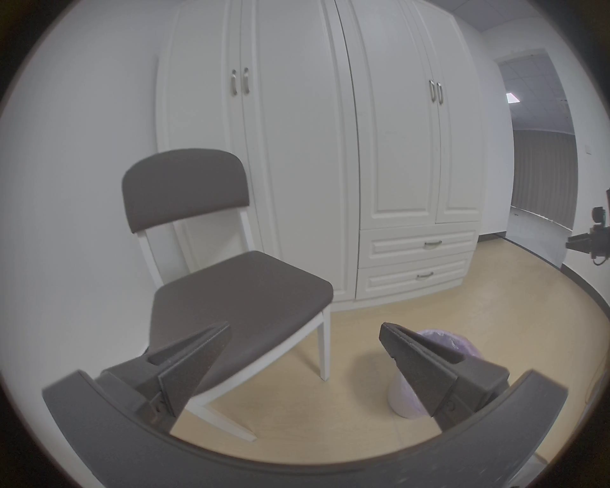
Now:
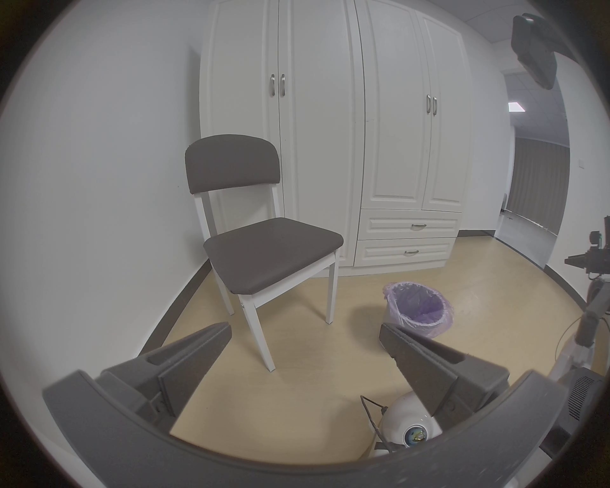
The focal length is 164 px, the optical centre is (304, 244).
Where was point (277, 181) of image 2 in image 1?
[246, 204]
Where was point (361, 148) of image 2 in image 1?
[355, 150]
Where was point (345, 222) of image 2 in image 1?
[341, 248]
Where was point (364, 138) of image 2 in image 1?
[357, 137]
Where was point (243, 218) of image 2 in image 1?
[214, 251]
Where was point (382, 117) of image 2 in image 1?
[378, 109]
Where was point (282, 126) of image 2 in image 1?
[249, 132]
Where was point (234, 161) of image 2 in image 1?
[183, 185]
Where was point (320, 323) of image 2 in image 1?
[313, 380]
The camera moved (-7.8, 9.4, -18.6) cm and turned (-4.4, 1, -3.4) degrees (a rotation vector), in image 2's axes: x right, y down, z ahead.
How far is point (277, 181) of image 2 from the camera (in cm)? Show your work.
Match in image 1: (246, 204)
Lens distortion: small
Corrected for the turn = (246, 204) rotated by (4.4, -1, 3.4) degrees = (244, 186)
Shift in x = 244 − 277 = -33 px
Pixels from centre = 244 − 304 = -60 px
Depth = (focal length × move right − pixels from centre × move ahead) / shift = (164 × (-7.8) − (-60) × (-18.6)) / (-33) = (-1279.2 − 1116) / (-33) = -2395.2 / (-33) = 72.6 cm
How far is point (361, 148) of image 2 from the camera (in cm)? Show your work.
Match in image 1: (355, 150)
Lens distortion: too large to triangulate
Estimated depth ≈ 69.6 cm
